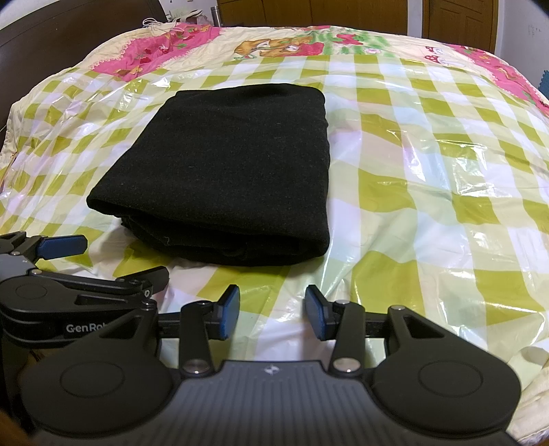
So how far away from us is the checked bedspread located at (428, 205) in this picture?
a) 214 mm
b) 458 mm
a)

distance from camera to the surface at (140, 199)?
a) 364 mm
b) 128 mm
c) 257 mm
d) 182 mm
d)

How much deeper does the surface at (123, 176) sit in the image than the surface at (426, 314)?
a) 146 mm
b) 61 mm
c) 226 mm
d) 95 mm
b)

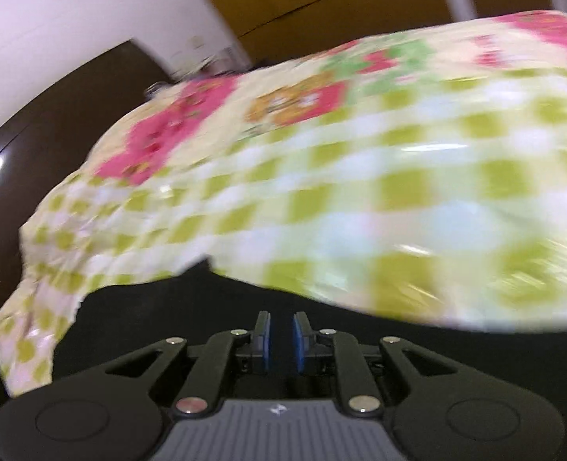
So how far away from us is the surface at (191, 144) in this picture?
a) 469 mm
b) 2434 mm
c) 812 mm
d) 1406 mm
c)

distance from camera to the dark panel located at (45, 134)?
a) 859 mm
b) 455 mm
a)

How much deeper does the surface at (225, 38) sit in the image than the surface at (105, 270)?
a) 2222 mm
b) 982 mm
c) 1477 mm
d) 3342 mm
c)

